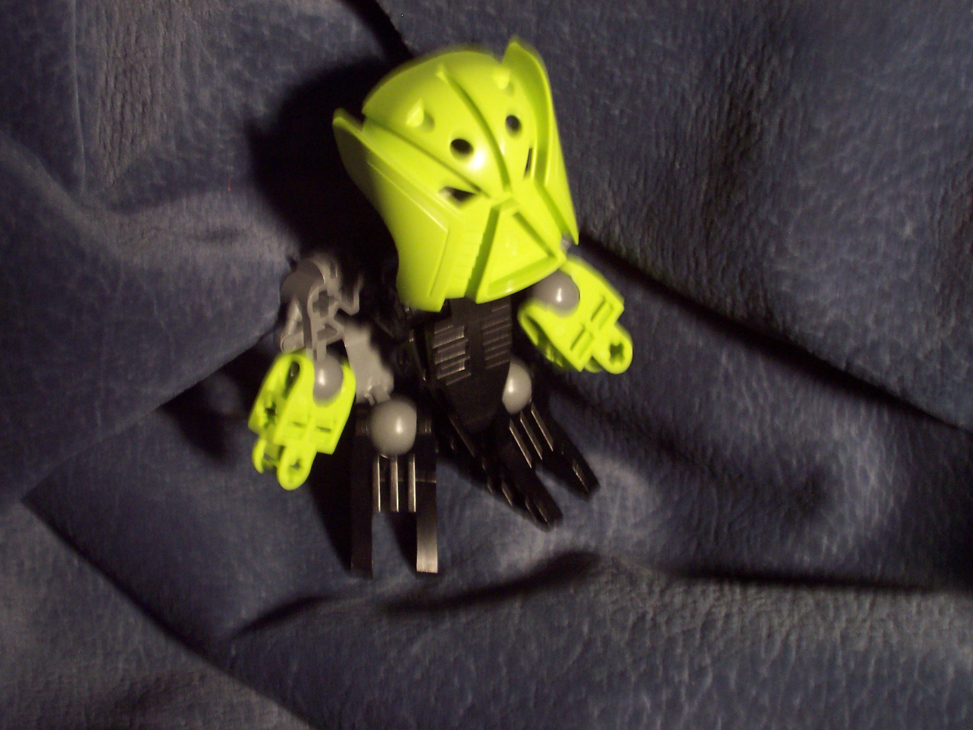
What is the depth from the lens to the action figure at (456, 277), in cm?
29.9
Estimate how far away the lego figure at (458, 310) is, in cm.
29.9
